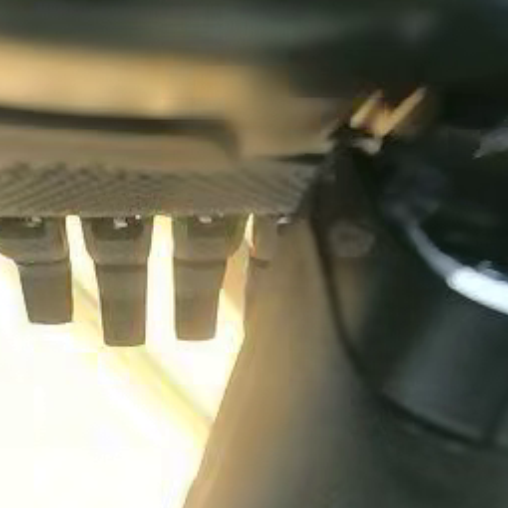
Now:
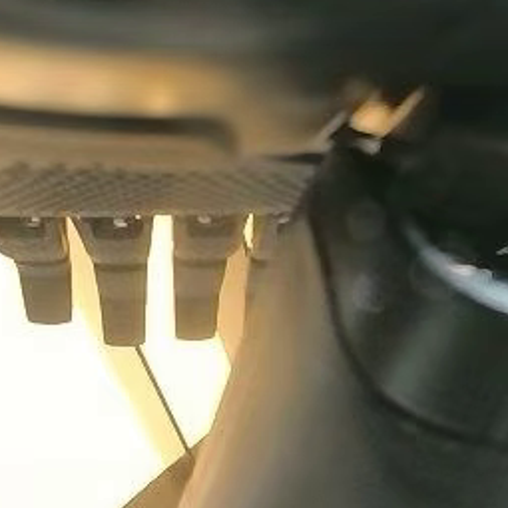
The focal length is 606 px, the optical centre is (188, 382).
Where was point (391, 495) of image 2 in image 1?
on the gripper
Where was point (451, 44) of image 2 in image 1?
on the gripper
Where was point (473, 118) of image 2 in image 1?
on the gripper
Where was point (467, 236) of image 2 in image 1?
on the gripper
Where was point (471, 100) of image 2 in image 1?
on the gripper
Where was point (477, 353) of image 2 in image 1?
on the gripper
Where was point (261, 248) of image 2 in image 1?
on the gripper
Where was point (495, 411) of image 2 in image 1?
on the gripper
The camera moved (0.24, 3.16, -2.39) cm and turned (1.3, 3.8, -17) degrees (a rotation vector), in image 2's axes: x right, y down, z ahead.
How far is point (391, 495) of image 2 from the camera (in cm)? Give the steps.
Same point in image 1: it moves with the camera, so can't triangulate
Estimated depth ≈ 5.2 cm
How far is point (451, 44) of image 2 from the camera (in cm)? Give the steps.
Same point in image 1: it moves with the camera, so can't triangulate
Estimated depth ≈ 4.6 cm
